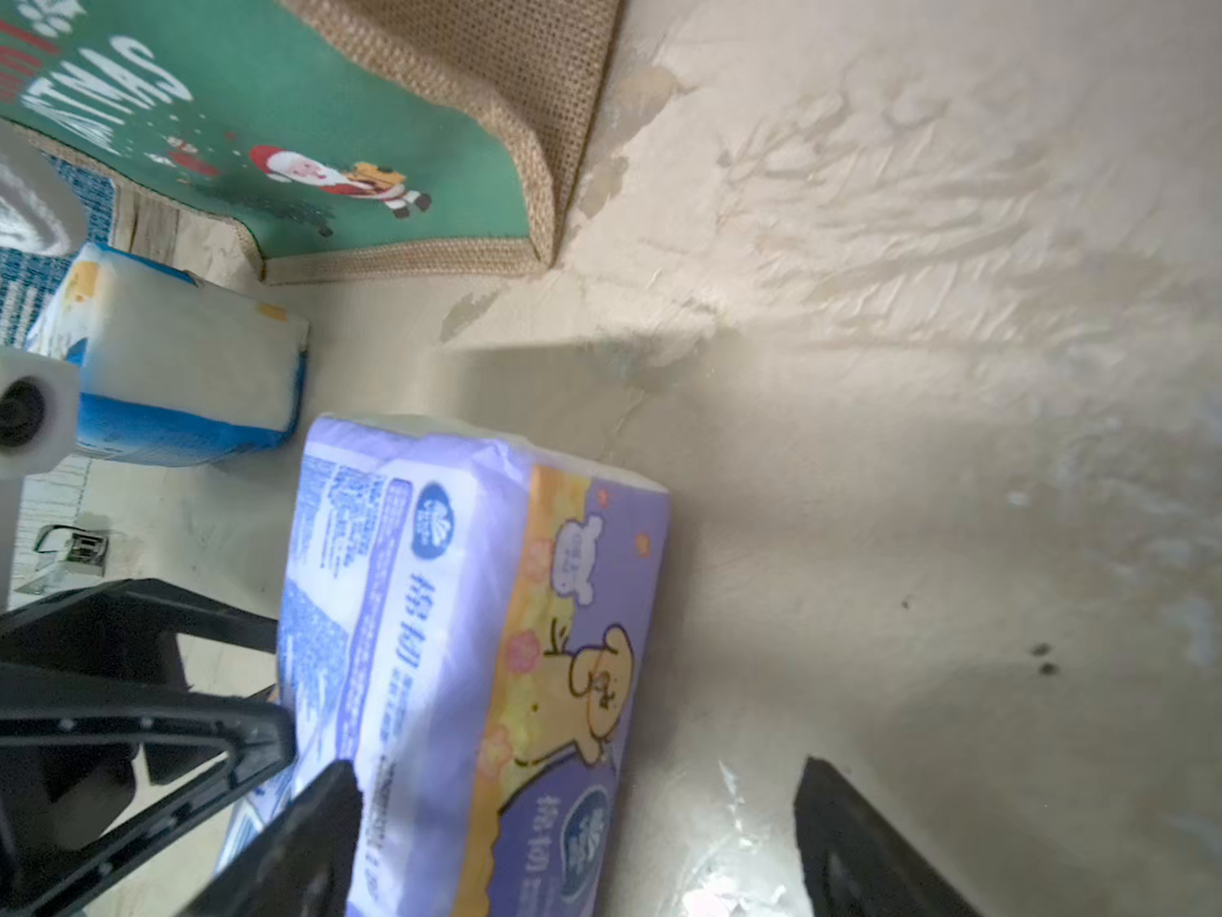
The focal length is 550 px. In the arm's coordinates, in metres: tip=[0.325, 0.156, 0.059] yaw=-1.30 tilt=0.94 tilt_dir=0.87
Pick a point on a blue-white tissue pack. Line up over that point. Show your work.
Blue-white tissue pack: at (178, 381)
Where the gripper would land: (702, 759)
Error right in the image ≈ -0.212 m
Error up in the image ≈ 0.126 m
Image right, in the arm's axes = (cos(yaw), sin(yaw)) = (cos(-1.30), sin(-1.30)) = (0.267, -0.964)
Image up, in the arm's axes = (-sin(yaw), cos(yaw)) = (0.964, 0.267)
Move = error right × image right + error up × image up = -0.212 × (0.267, -0.964) + 0.126 × (0.964, 0.267) = (0.065, 0.238) m
Target = tip + move = (0.325, 0.156) + (0.065, 0.238) = (0.390, 0.394) m
Length of the move = √(0.065² + 0.238²) = 0.247 m
Lined up before moving (within 0.02 m)? 0.247 ≥ 0.02, so no
